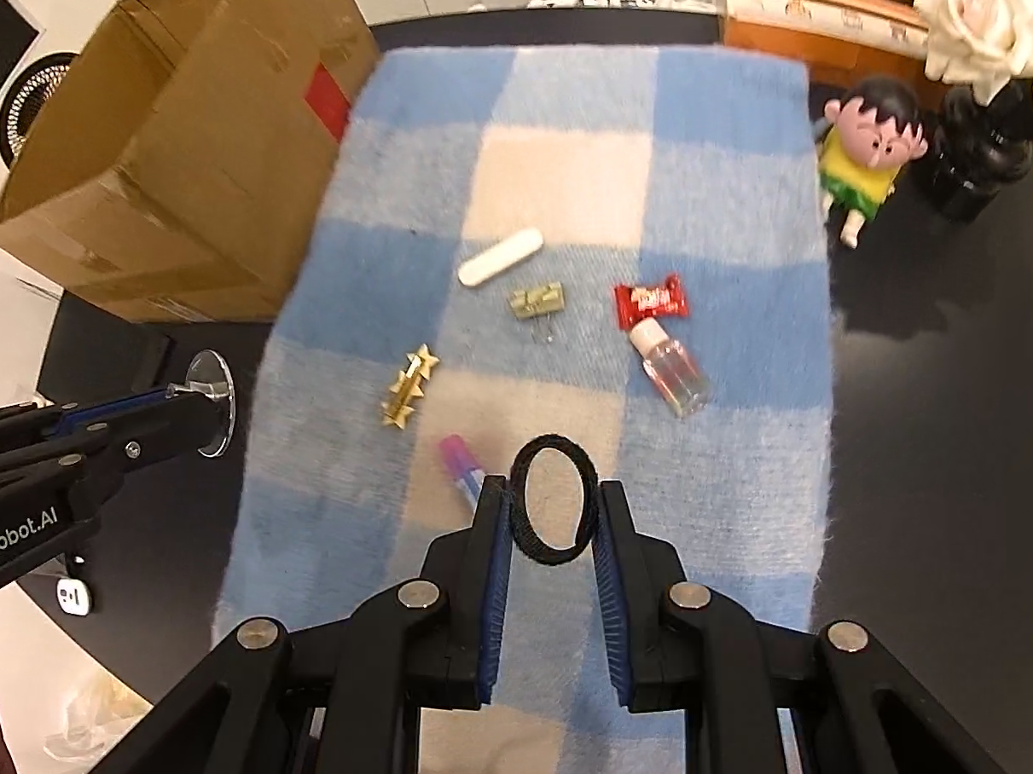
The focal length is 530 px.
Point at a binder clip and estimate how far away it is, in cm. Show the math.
Location: (540, 303)
Edges: (508, 308), (565, 295)
Size in the image = sqrt((565 - 508)^2 + (308 - 295)^2) = 58 px
Real size: about 3.8 cm
Distance from the camera = focal length * real size / size in the image = 530 * 3.8 / 58 = 34.7 cm
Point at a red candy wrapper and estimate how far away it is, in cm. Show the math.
Location: (651, 301)
Edges: (616, 309), (685, 292)
Size in the image = sqrt((685 - 616)^2 + (309 - 292)^2) = 71 px
Real size: about 4.6 cm
Distance from the camera = focal length * real size / size in the image = 530 * 4.6 / 71 = 34.3 cm
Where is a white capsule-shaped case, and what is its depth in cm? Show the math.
Location: (499, 258)
Edges: (458, 281), (542, 234)
Size in the image = sqrt((542 - 458)^2 + (281 - 234)^2) = 96 px
Real size: about 6.6 cm
Distance from the camera = focal length * real size / size in the image = 530 * 6.6 / 96 = 36.4 cm
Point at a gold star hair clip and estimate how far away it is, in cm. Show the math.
Location: (409, 389)
Edges: (387, 425), (429, 350)
Size in the image = sqrt((429 - 387)^2 + (425 - 350)^2) = 86 px
Real size: about 5.8 cm
Distance from the camera = focal length * real size / size in the image = 530 * 5.8 / 86 = 35.7 cm
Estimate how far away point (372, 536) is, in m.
0.318
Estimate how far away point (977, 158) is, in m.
0.284
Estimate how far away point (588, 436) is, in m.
0.319
